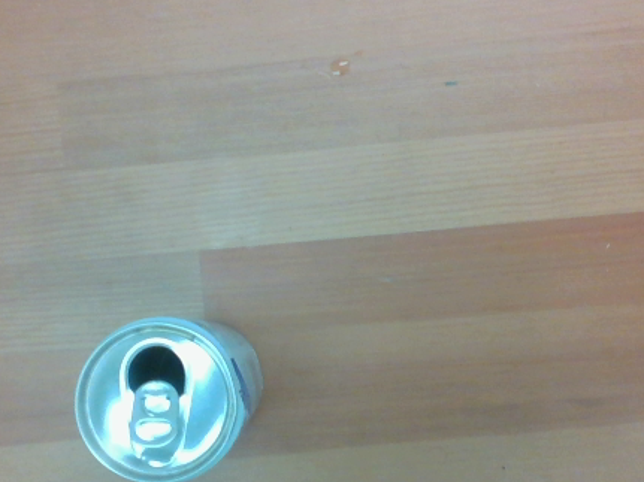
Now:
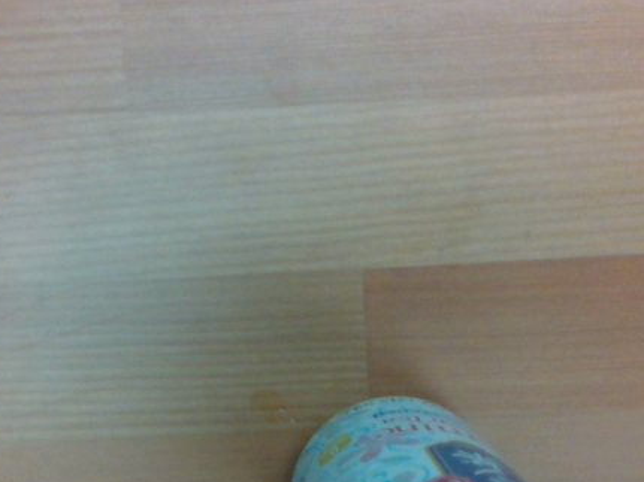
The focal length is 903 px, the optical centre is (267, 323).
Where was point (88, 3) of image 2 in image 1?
[43, 114]
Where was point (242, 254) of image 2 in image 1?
[130, 245]
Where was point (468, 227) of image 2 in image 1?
[255, 226]
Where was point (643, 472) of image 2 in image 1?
[364, 362]
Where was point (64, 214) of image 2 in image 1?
[32, 226]
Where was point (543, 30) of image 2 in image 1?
[290, 117]
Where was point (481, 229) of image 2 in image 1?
[263, 226]
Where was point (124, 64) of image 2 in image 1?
[63, 145]
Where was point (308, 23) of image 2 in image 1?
[161, 119]
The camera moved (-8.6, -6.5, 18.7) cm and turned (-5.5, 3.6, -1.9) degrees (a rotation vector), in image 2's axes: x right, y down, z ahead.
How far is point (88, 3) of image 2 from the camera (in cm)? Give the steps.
Match in image 1: (43, 114)
Lens distortion: small
With the camera's turn undone = (43, 114) rotated by (5.5, -3.6, 1.9) degrees = (-17, 7)
Parallax in x = -17 - 88 = -105 px
Pixels from centre = -17 - 267 = -284 px
Depth = (focal length * move right - pixels from centre * move ahead) / parallax = (903 * (-8.6) - (-284) * 18.7) / (-105) = (-7765.8 - (-5310.8)) / (-105) = -2455 / (-105) = 23.4 cm
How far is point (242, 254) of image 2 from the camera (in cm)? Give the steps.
Match in image 1: (130, 245)
Lens distortion: small
With the camera's turn undone = (130, 245) rotated by (5.5, -3.6, 1.9) degrees = (73, 150)
Parallax in x = 73 - 242 = -169 px
Pixels from centre = 73 - 267 = -194 px
Depth = (focal length * move right - pixels from centre * move ahead) / parallax = (903 * (-8.6) - (-194) * 18.7) / (-169) = (-7765.8 - (-3627.8)) / (-169) = -4138 / (-169) = 24.5 cm
